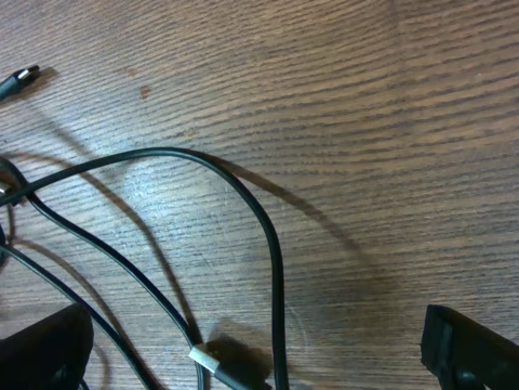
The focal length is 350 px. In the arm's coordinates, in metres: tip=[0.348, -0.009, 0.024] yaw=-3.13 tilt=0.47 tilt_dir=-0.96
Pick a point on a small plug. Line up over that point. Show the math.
Small plug: at (24, 76)
Where the gripper would land: (288, 285)
Gap right in the picture ≈ -0.122 m
Gap up in the picture ≈ 0.083 m
Picture right, in the arm's axes = (cos(yaw), sin(yaw)) = (cos(-3.13), sin(-3.13)) = (-1.000, -0.012)
Picture up, in the arm's axes = (-sin(yaw), cos(yaw)) = (0.012, -1.000)
Move = gap right × picture right + gap up × picture up = -0.122 × (-1.000, -0.012) + 0.083 × (0.012, -1.000) = (0.123, -0.082) m
Target = tip + move = (0.348, -0.009) + (0.123, -0.082) = (0.471, -0.091) m
Length of the move = √(0.123² + (-0.082)²) = 0.148 m
Lined up before the move (within 0.02 m)? 0.148 ≥ 0.02, so no
